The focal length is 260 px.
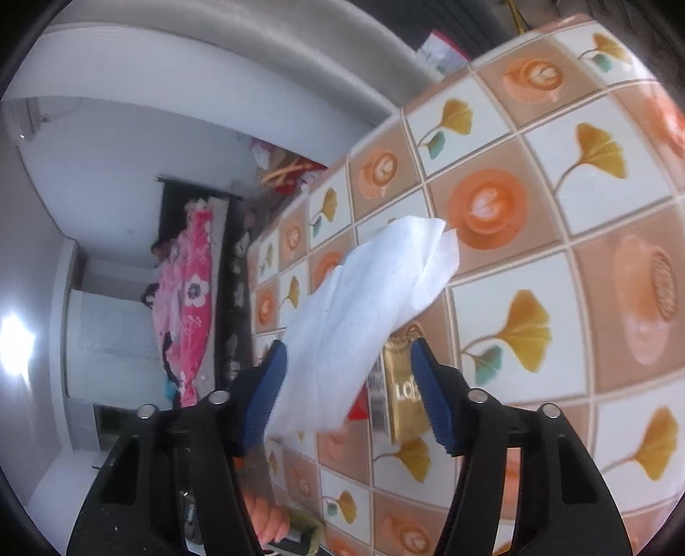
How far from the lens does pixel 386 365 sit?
205 millimetres

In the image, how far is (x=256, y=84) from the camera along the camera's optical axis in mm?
482

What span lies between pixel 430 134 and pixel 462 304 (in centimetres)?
14.9

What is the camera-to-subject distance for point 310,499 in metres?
0.253

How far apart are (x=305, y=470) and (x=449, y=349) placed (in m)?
0.252

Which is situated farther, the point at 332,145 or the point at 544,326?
the point at 332,145

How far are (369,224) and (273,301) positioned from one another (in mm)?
214

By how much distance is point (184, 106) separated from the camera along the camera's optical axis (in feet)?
1.664

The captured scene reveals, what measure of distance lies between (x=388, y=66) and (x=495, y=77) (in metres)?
0.441

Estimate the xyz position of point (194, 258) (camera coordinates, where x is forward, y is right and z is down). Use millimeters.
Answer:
(1690, -1136, -169)

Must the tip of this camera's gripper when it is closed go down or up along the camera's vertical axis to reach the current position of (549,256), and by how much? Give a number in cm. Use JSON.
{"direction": "up", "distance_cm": 5.1}

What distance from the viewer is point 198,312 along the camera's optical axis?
5.218ft

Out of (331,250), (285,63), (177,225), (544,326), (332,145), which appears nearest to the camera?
(544,326)

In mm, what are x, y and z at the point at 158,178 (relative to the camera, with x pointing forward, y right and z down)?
(1631, -1571, -851)

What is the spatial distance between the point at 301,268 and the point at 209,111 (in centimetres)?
60.4

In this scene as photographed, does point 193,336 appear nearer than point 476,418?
No

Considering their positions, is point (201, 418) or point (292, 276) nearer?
point (201, 418)

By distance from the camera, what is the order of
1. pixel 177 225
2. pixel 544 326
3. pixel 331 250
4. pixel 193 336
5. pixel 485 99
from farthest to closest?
pixel 177 225 > pixel 193 336 > pixel 331 250 > pixel 485 99 > pixel 544 326

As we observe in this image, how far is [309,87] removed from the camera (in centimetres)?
50.8

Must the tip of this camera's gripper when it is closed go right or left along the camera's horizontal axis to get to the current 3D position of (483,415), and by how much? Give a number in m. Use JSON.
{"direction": "right", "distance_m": 0.040}

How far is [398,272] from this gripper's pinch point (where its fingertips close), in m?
0.074

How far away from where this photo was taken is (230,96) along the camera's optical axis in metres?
0.508

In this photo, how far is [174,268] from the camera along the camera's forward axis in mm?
1955

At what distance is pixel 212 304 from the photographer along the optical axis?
5.487 feet

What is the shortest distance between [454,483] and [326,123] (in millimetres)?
773

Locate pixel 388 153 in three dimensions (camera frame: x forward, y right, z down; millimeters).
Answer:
(241, 38, -128)

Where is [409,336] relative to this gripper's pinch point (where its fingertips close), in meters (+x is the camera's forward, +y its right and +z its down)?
(0.063, 0.044, 0.004)
